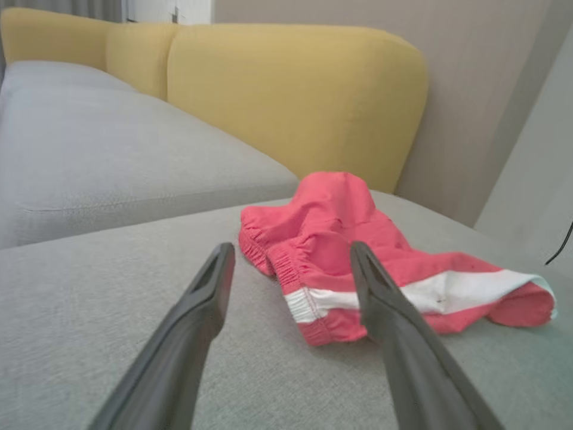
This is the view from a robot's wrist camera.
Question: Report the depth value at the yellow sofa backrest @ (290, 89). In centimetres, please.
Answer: ~75.5 cm.

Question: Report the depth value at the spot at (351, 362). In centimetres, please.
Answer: ~19.0 cm.

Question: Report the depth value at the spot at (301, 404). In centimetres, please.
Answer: ~15.9 cm.

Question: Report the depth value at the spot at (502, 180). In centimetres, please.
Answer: ~90.6 cm.

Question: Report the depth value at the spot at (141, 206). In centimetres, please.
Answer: ~46.1 cm.

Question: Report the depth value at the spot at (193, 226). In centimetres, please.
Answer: ~33.3 cm.

